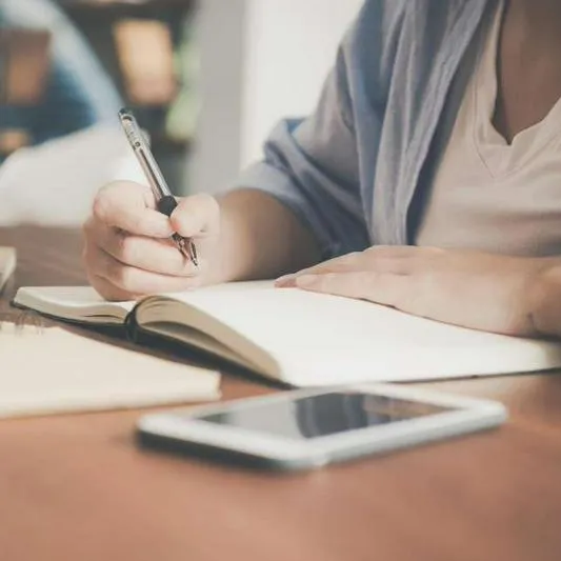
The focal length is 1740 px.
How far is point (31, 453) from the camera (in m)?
0.73
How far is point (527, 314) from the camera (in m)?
0.97
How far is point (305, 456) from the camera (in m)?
0.71
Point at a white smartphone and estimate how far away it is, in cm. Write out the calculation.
Position in the image: (321, 423)
Edge pixels: (138, 436), (504, 414)
Size in the image = √((504 - 138)² + (436 - 414)²) = 367 px
True size ≈ 15.7 cm
Distance from the camera = focal length · true size / size in the image = 1740 · 15.7 / 367 = 74.4 cm
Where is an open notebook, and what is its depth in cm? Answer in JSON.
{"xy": [313, 333], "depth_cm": 89.7}
